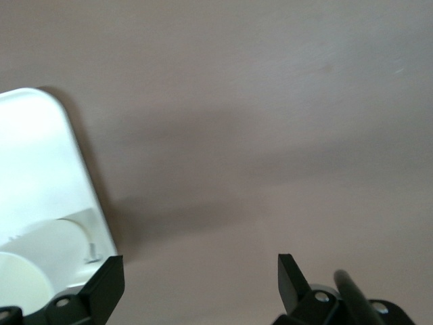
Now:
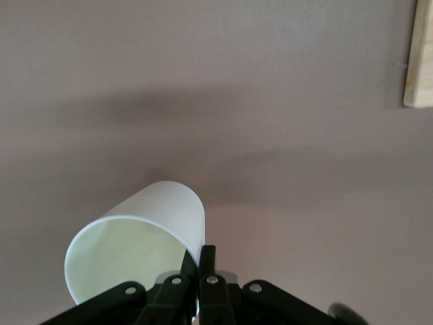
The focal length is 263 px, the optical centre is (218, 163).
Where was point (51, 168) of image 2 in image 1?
[311, 278]
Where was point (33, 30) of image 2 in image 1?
[314, 169]
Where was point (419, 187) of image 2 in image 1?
out of view
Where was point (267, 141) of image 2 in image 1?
out of view
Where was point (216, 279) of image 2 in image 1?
on the gripper
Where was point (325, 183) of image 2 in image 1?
out of view
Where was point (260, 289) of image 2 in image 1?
on the gripper
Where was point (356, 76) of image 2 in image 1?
out of view
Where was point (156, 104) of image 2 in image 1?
[414, 212]
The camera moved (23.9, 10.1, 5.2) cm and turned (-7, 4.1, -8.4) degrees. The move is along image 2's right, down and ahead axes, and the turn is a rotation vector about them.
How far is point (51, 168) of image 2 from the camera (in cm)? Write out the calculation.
In image 1: (311, 278)
Lens distortion: small
Without the rotation = (311, 278) rotated by (7, -4.1, 8.4) degrees = (272, 250)
Shift in x = 272 - 51 = 221 px
Pixels from centre = 272 - 218 = 54 px
Depth = (focal length × move right - pixels from centre × move ahead) / shift = (263 × 23.9 - 54 × 5.2) / 221 = (6285.7 - 280.8) / 221 = 6004.9 / 221 = 27.2 cm
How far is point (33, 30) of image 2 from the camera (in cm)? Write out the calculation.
In image 1: (314, 169)
Lens distortion: small
Without the rotation = (314, 169) rotated by (7, -4.1, 8.4) degrees = (294, 149)
Shift in x = 294 - 33 = 261 px
Pixels from centre = 294 - 218 = 76 px
Depth = (focal length × move right - pixels from centre × move ahead) / shift = (263 × 23.9 - 76 × 5.2) / 261 = (6285.7 - 395.2) / 261 = 5890.5 / 261 = 22.6 cm
